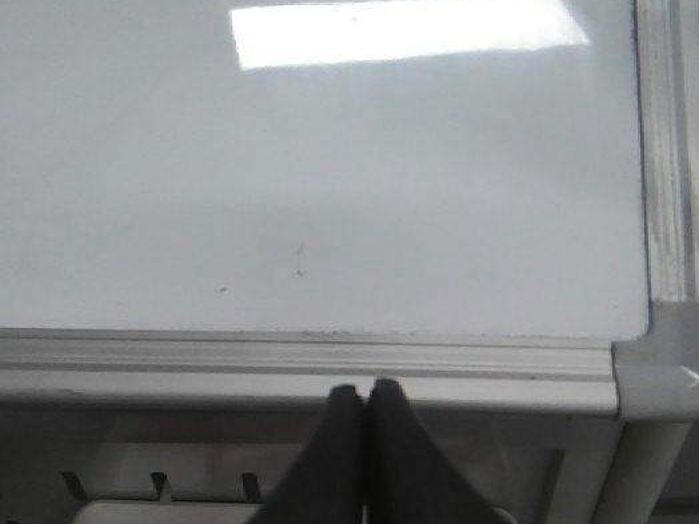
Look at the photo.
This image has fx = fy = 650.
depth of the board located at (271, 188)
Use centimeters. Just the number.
19.1

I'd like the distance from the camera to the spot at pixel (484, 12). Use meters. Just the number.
0.196

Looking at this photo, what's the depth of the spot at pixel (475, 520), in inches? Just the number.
2.8

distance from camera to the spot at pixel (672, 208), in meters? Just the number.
0.179

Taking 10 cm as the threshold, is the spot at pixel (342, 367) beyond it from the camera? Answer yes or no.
Yes

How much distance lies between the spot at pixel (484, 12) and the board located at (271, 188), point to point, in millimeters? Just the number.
84

